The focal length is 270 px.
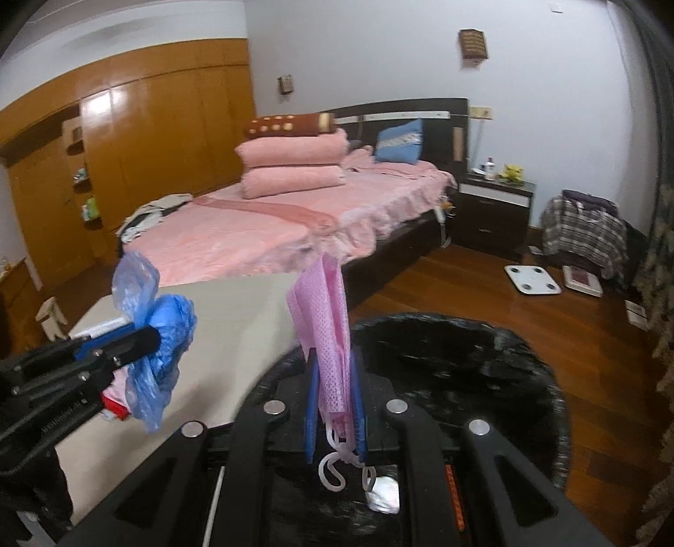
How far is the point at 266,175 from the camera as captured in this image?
1404 millimetres

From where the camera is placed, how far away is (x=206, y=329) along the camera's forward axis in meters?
0.397

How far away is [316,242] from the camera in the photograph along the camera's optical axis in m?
0.983

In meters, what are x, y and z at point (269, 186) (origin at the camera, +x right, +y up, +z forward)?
(-0.376, 0.489, 1.414)

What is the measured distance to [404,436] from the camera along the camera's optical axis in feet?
0.210

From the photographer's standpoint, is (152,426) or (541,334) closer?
(152,426)

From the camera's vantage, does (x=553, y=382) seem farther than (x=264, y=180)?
No

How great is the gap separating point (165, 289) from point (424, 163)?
70.06 inches

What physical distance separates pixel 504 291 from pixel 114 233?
12.150ft

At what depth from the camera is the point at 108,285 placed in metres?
1.949

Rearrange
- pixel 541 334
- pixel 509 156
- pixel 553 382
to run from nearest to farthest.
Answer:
pixel 553 382 < pixel 541 334 < pixel 509 156

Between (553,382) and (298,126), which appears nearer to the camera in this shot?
(553,382)

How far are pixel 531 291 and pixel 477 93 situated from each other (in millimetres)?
1419

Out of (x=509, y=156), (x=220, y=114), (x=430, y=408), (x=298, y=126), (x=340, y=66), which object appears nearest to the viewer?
(x=430, y=408)

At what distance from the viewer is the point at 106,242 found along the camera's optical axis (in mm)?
2272

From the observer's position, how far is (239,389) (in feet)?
0.940

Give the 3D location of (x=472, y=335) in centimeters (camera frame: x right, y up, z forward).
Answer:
(17.0, -7.5, 29.9)

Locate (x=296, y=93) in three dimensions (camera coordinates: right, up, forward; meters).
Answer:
(-0.457, 2.091, 2.590)

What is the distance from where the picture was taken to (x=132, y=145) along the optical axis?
84.99 inches

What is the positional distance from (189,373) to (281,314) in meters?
0.176

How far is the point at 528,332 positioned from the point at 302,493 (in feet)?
3.775

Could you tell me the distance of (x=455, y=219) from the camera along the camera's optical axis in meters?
1.649

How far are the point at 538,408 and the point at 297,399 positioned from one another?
256mm
